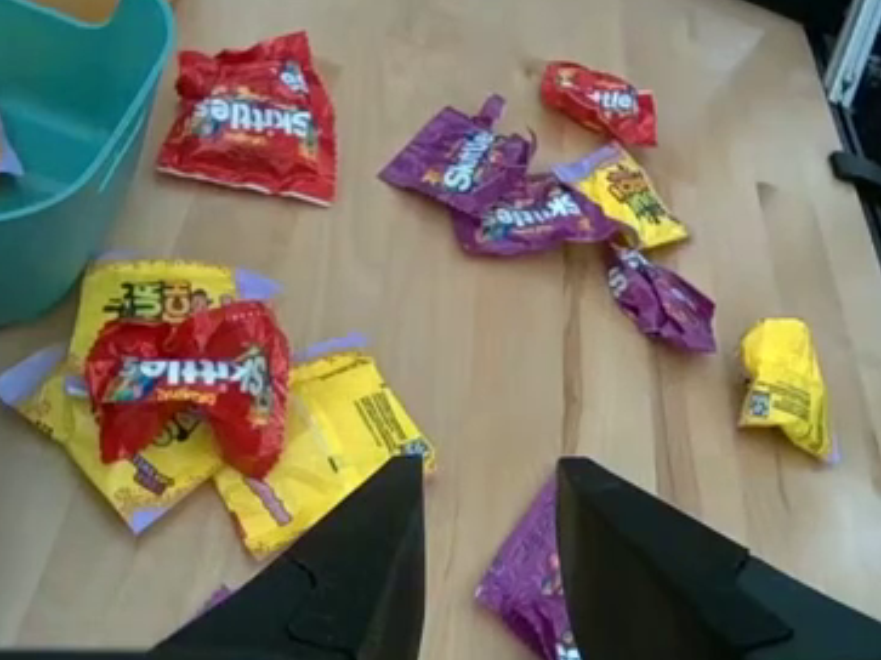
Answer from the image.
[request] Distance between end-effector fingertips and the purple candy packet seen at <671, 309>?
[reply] 31.8 centimeters
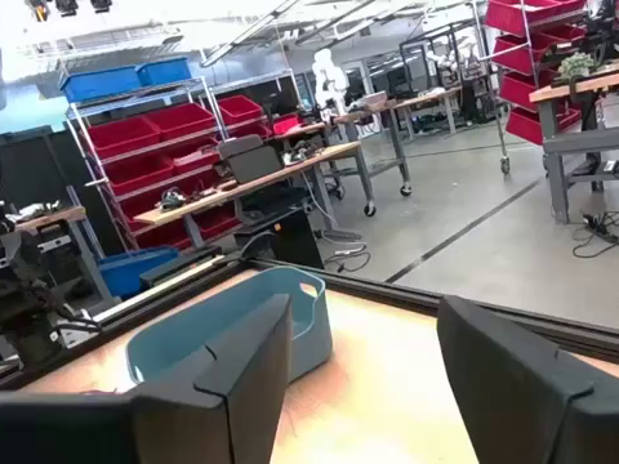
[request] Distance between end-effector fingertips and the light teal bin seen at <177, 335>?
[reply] 38.1 centimeters
